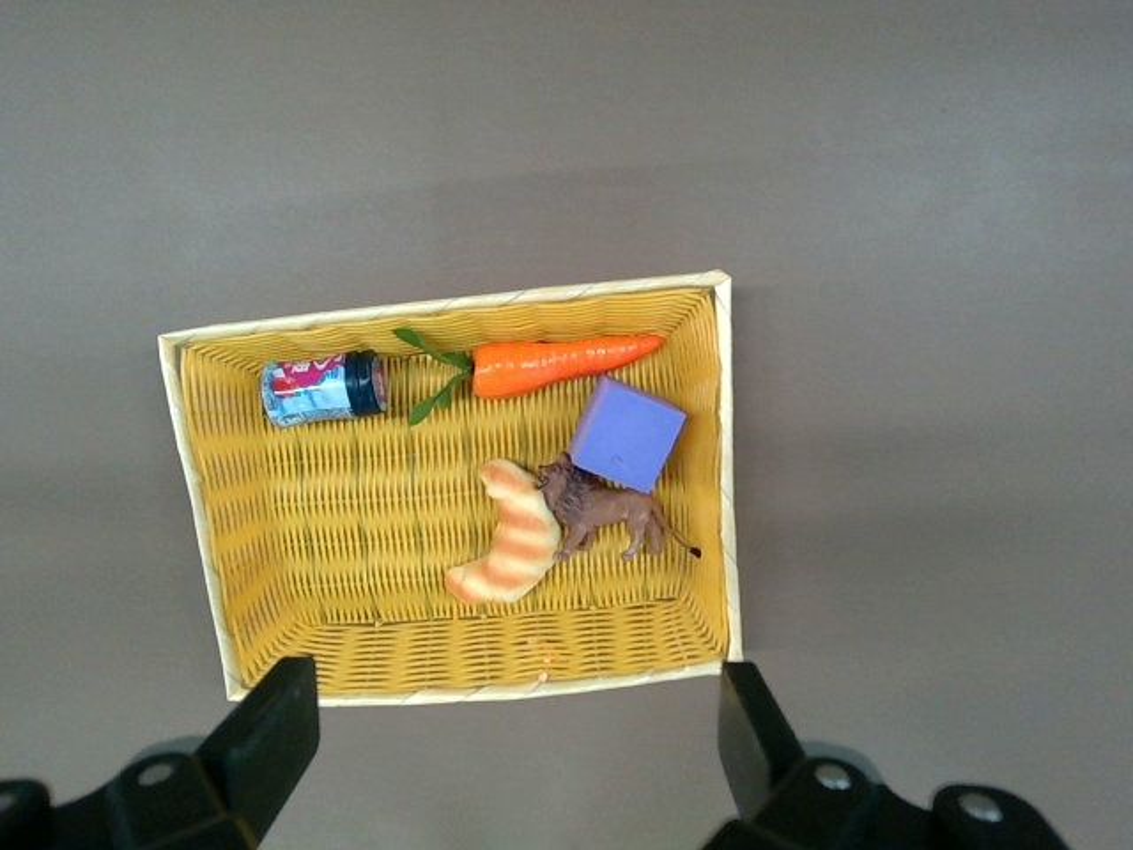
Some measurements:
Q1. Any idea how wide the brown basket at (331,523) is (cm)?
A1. 38.3 cm

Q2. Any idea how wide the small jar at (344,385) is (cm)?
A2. 4.1 cm

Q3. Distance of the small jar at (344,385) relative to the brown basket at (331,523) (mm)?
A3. 131 mm

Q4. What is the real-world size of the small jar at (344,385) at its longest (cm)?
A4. 8.4 cm

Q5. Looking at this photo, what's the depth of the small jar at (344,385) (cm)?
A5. 47.7 cm

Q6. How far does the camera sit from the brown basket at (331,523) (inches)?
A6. 21.5 in

